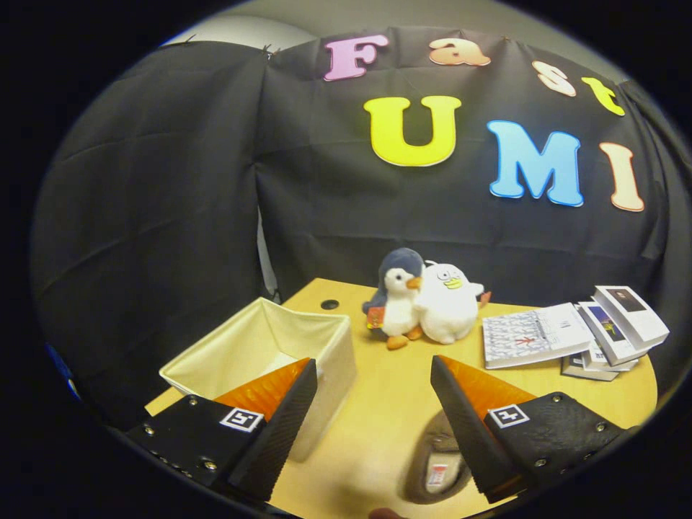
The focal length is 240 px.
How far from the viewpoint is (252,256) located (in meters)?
0.994

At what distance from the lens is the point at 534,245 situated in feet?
1.964

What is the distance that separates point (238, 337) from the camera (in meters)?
0.373

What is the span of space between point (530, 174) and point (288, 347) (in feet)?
2.880

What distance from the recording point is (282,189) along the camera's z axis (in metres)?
0.923

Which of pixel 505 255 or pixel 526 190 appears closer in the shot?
pixel 526 190

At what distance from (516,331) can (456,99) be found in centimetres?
83.0

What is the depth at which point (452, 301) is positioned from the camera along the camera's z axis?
0.448 m

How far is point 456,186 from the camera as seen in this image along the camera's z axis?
663mm

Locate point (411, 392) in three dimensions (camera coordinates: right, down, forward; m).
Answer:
(0.112, 0.279, 0.357)

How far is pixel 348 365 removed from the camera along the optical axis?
36.5 cm

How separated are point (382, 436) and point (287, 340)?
271mm

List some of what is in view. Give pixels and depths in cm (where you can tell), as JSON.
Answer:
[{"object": "penguin", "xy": [397, 302], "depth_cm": 47.9}, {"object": "white duck", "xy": [447, 302], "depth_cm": 44.9}, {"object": "storage box", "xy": [252, 347], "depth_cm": 40.1}, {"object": "shoe", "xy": [435, 468]}, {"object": "desk", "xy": [381, 404], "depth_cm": 34.3}]

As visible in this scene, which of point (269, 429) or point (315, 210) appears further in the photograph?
point (315, 210)

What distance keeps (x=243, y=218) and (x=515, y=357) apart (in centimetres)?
105.2

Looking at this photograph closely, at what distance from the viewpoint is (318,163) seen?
0.824 m

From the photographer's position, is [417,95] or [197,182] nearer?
[417,95]

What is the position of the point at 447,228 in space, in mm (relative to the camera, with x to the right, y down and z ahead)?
(330, -121, 716)
